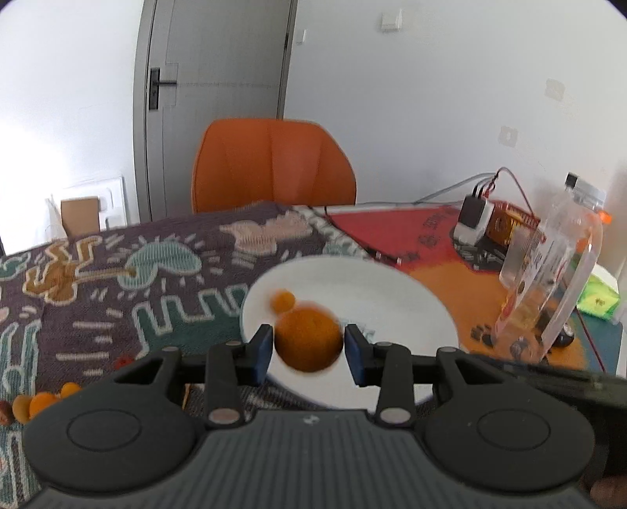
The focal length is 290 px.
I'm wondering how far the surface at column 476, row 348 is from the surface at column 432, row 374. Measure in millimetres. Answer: 268
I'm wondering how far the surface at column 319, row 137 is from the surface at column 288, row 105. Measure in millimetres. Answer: 943
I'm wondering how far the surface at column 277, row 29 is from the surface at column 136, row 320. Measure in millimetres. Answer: 1785
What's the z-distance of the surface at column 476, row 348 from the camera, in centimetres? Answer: 30.1
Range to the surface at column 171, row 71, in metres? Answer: 1.174
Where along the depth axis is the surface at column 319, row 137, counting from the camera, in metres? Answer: 0.824
